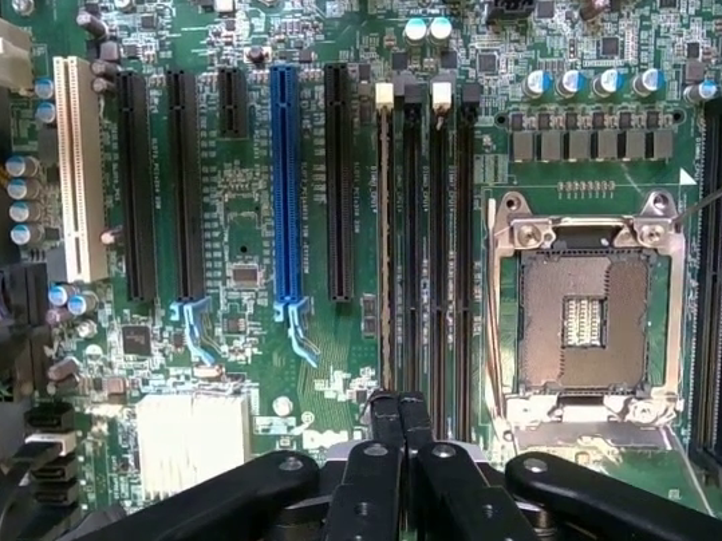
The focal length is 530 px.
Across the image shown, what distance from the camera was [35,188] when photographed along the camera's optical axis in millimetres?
210

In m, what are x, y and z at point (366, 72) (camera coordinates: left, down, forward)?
(-0.002, -0.076, 0.202)

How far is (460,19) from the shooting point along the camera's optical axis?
19.8 centimetres

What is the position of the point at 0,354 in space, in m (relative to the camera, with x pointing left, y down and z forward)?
(0.113, 0.026, 0.163)

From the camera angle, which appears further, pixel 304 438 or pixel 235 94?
pixel 304 438

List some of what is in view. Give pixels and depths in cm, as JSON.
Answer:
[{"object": "empty processor socket", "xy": [580, 319], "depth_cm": 20.8}]

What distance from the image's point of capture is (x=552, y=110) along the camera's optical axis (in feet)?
0.657

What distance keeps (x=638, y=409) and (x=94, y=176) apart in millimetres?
233

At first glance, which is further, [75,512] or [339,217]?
[75,512]

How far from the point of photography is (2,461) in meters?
0.220

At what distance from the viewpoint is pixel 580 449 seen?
21.3cm

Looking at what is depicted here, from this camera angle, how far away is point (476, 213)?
206mm

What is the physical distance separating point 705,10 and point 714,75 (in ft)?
0.080

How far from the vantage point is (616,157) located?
197mm

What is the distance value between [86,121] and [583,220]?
192 mm

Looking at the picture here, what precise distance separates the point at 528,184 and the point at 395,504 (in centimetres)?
14.8

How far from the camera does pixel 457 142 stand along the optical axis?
0.200 m
